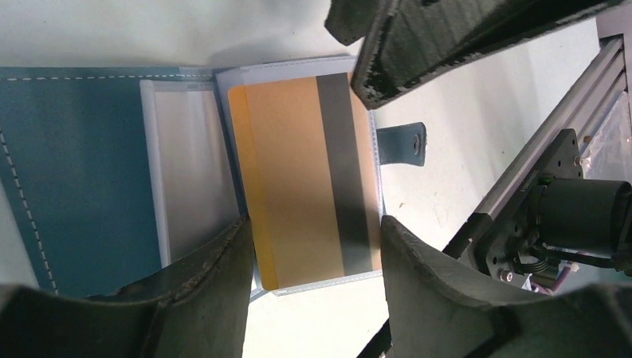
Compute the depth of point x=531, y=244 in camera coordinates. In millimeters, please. 298 mm
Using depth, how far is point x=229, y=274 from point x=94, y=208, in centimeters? 6.2 cm
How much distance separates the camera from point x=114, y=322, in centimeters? 4.7 cm
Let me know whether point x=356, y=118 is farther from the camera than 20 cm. no
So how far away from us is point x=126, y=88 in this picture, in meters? 0.128 m
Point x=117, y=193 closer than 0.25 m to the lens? yes
